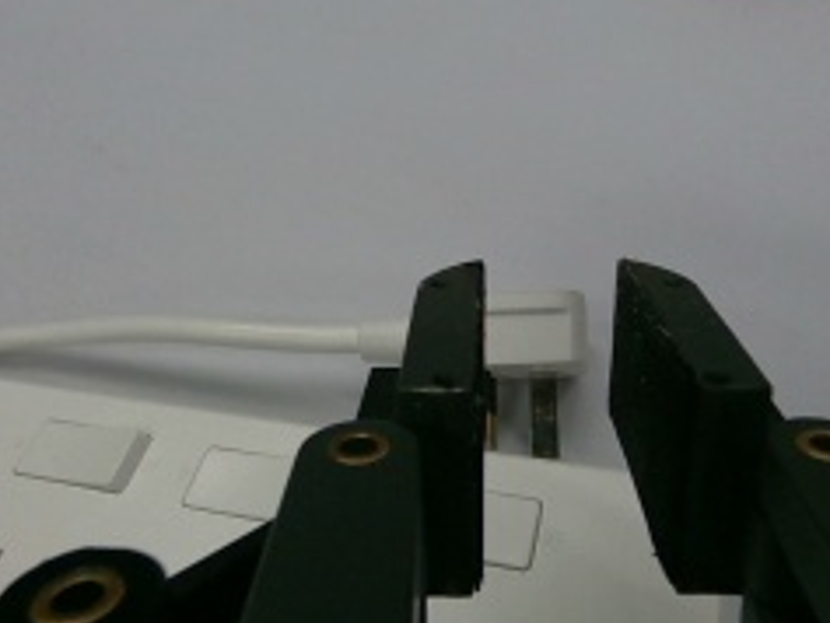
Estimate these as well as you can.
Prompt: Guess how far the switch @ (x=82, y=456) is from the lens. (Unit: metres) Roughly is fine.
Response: 0.17

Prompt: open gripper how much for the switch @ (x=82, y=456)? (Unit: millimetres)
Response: 14

